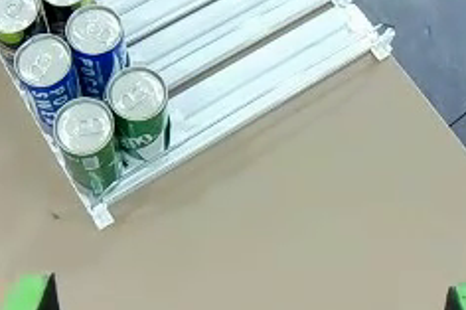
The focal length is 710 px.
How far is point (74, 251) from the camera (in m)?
0.685
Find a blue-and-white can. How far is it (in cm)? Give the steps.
Pixel: (93, 30)
Opposite edges: (73, 58), (123, 44)
Size in the image = sqrt((123 - 73)^2 + (58 - 44)^2) = 52 px
Real size: about 4.6 cm
Distance = focal length * real size / size in the image = 710 * 4.6 / 52 = 62.8 cm
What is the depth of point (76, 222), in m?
0.698
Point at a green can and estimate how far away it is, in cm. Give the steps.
Pixel: (137, 99)
Opposite edges: (113, 113), (168, 113)
Size in the image = 168 - 113 = 55 px
Real size: about 4.7 cm
Distance = focal length * real size / size in the image = 710 * 4.7 / 55 = 60.7 cm
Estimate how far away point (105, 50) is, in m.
0.620
